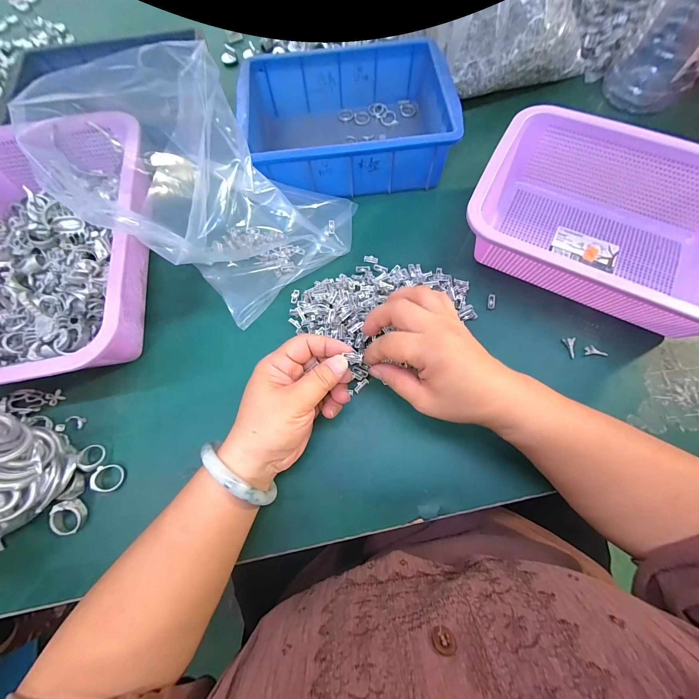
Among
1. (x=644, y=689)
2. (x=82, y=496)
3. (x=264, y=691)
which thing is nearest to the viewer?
(x=644, y=689)

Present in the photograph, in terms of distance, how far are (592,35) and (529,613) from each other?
2.211ft

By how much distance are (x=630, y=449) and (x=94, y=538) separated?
43.7 centimetres

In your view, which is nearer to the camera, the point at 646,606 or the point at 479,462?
the point at 646,606

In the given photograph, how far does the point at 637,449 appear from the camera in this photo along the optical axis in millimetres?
215

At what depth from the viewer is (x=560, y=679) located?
142 mm

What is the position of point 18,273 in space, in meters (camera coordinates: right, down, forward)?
(-0.354, -0.082, 0.324)

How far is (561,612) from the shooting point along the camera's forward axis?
0.548ft

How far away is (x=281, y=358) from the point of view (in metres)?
0.24

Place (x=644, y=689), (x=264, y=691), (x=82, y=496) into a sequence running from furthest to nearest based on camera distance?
(x=82, y=496)
(x=264, y=691)
(x=644, y=689)

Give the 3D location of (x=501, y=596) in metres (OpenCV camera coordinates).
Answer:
(0.092, 0.149, 0.183)

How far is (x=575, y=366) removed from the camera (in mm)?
306

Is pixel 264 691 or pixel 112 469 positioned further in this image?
pixel 112 469

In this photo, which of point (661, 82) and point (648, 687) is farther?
point (661, 82)

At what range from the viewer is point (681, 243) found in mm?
338

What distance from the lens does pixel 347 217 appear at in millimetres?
370

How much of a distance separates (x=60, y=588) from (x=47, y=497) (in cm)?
7.7

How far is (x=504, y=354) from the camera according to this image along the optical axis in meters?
0.32

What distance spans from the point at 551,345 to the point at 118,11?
874mm

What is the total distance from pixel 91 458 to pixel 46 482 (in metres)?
0.03

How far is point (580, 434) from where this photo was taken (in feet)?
0.70

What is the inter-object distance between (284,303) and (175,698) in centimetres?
30.9

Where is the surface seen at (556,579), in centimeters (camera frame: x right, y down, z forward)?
(13.0, 14.5, 19.1)
